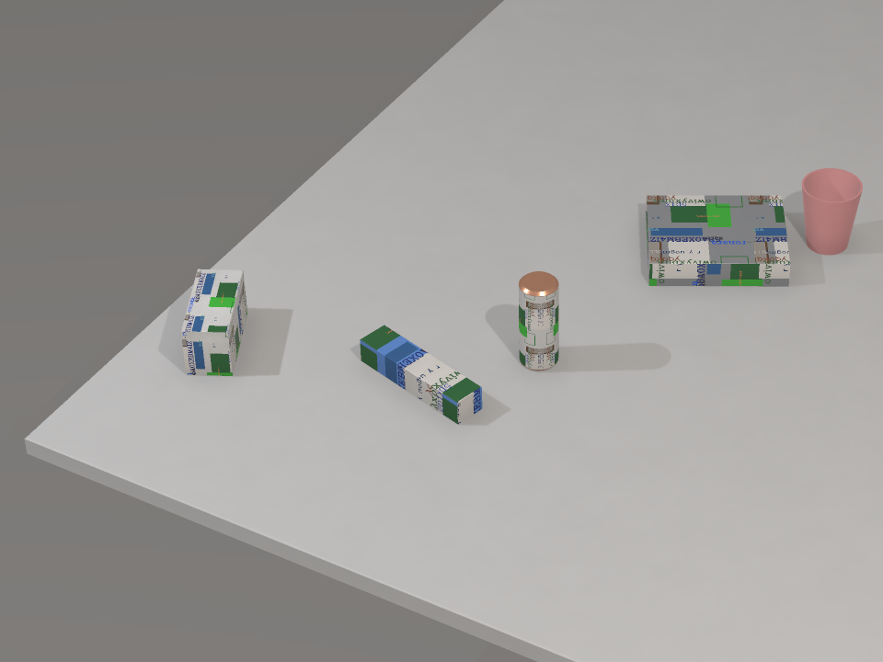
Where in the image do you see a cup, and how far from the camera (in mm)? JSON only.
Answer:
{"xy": [830, 209], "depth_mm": 3313}

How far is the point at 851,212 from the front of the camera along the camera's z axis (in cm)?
332.9

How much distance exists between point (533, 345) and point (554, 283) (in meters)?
0.094

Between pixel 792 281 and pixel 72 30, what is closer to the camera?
pixel 792 281

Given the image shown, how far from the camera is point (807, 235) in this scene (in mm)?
3381

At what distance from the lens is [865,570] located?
287.4cm

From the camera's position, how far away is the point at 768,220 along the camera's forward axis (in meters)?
3.378

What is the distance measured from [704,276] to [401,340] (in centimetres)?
45.0

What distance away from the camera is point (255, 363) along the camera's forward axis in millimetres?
3220

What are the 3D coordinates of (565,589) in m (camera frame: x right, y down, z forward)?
(0.150, 0.313, 2.863)

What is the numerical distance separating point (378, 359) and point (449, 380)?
11.6 centimetres

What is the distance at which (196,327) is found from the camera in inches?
124.45

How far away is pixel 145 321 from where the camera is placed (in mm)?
4445

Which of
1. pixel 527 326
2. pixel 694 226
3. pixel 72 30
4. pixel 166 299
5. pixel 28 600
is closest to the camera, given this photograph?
pixel 527 326

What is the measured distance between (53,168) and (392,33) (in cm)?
84.8

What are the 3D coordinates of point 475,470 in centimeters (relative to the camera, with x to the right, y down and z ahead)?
(4.3, 17.9, 303.7)

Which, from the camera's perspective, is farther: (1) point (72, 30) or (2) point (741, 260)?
(1) point (72, 30)

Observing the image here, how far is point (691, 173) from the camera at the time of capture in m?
3.546
